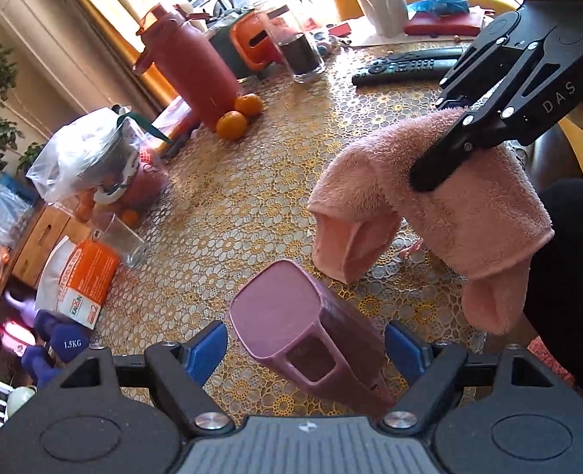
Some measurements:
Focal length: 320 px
Question: Would you say the spot at x=405, y=64 sits under 930 millimeters away from the camera?
Answer: Yes

Question: Which is further off, the towel at x=448, y=211 or the spot at x=225, y=305?
Answer: Probably the spot at x=225, y=305.

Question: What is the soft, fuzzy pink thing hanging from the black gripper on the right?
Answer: It is a pink towel.

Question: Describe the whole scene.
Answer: A cluttered table with a patterned gold-brown covering is seen at a tilt, with a faceted dusty-pink object near the gripper in the foreground. A second black robot gripper on the right holds up a soft pink cloth. Fruit, a red flask, a glass jug, bags and other household items are spread around the far side of the table.

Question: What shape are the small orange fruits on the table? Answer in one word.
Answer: Round

Question: Compute the depth of the mauve ribbed cup at x=306, y=328 in camera coordinates. A rough figure will do.
Answer: It's roughly 138 millimeters from the lens.

